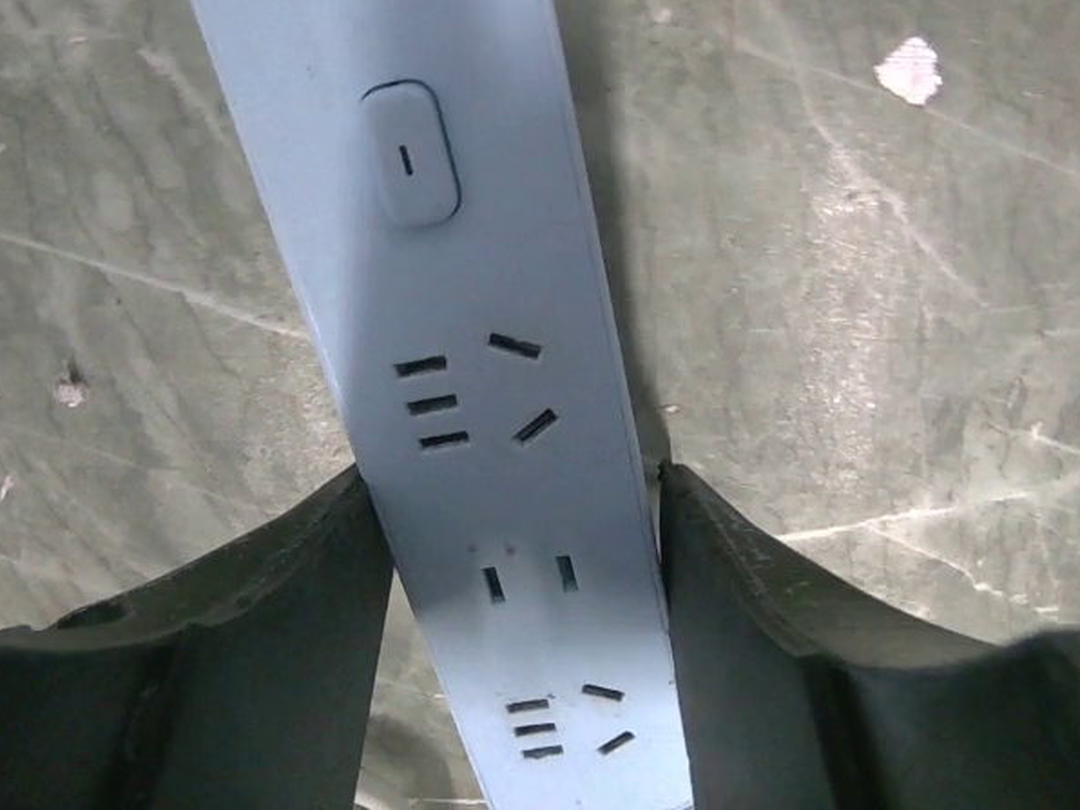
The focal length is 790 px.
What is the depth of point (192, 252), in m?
0.138
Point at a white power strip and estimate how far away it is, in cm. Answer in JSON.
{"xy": [383, 40], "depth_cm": 9.6}
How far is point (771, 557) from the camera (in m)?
0.096
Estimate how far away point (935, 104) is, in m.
0.125
